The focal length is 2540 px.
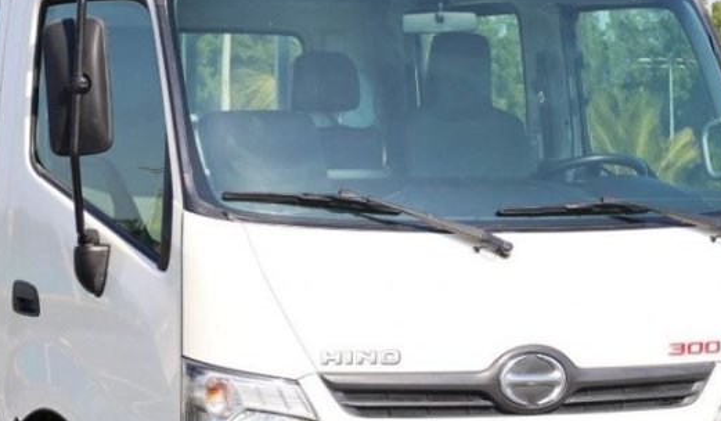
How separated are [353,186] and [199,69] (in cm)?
63

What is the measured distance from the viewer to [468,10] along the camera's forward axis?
880 cm

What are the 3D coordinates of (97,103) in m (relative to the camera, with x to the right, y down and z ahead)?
(-0.82, -0.34, 7.93)

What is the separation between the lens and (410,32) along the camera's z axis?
8.65 meters

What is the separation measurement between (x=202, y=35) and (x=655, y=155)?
161 centimetres

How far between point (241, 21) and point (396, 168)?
71cm

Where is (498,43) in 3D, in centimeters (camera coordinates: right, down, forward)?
(47, -57, 881)

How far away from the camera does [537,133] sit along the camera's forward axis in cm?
869

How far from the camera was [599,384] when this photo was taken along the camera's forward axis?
8268 millimetres

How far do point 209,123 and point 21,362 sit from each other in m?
1.28

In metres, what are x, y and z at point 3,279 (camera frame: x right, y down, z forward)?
(-1.27, 0.24, 9.02)

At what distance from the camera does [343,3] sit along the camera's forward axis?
8585 mm

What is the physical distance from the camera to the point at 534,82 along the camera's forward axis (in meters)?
8.81

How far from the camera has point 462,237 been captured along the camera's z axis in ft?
26.7

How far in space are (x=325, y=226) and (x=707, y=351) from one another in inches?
55.6

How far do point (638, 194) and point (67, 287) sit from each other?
6.38 feet

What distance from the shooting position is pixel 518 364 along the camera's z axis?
8.12 meters

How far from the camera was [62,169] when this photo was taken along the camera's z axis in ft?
28.6
